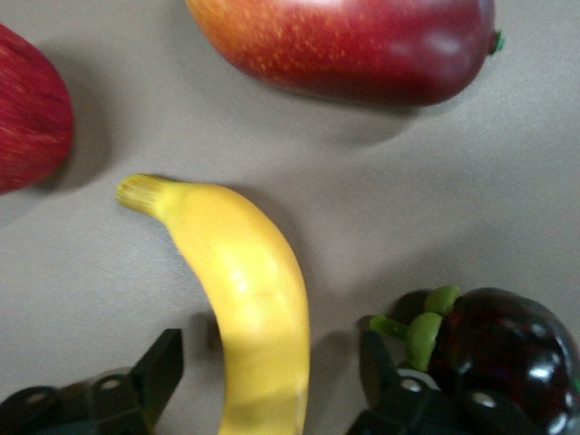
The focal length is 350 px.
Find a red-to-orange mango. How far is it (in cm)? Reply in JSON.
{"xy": [353, 46], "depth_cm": 11.5}
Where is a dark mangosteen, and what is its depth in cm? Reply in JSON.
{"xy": [498, 348], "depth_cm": 11.7}
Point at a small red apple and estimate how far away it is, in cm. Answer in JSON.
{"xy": [27, 109], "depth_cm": 12.5}
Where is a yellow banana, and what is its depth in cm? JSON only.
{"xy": [249, 300], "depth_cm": 13.1}
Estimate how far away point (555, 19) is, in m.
0.16
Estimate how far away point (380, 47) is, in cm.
11.4
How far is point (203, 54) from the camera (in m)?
0.16
